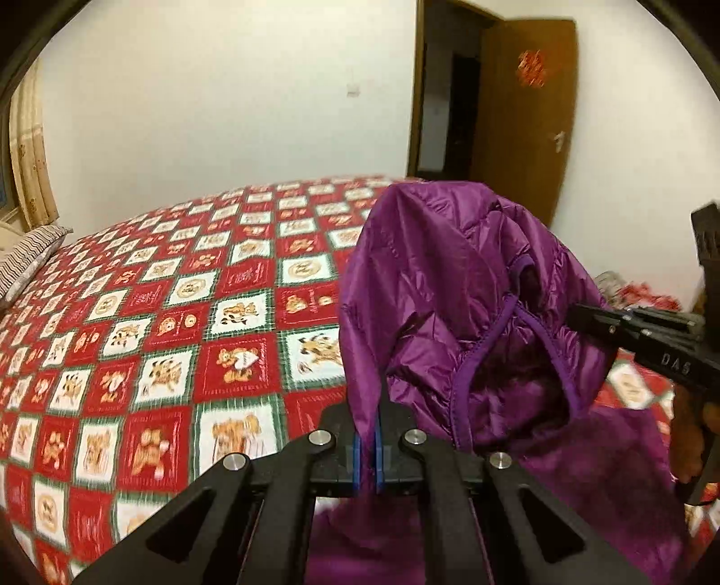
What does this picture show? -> A gripper holds up a shiny purple garment over a bed with a red and white patchwork cover, while another black gripper reaches in from the right and a door stands open in the background.
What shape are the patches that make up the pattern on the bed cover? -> Square
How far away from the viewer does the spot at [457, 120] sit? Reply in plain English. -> It's about 2.98 m away.
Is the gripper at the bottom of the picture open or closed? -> It is closed, with the purple fabric pinched between its jaws.
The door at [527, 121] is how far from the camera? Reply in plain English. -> Roughly 1.46 m from the viewpoint.
